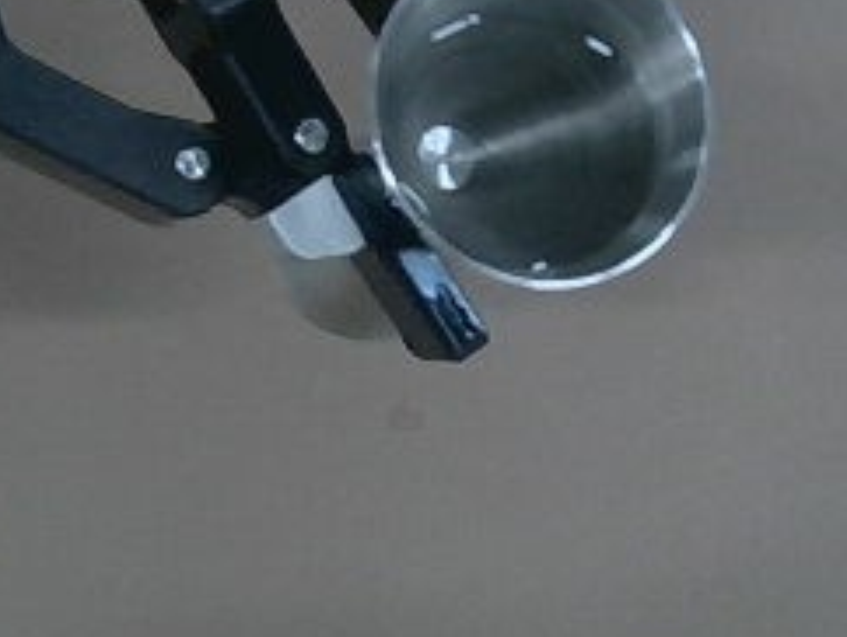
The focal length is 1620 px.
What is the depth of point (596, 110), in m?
0.238
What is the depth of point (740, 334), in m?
0.425
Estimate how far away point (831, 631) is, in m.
0.406
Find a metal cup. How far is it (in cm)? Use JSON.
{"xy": [540, 82], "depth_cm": 24.0}
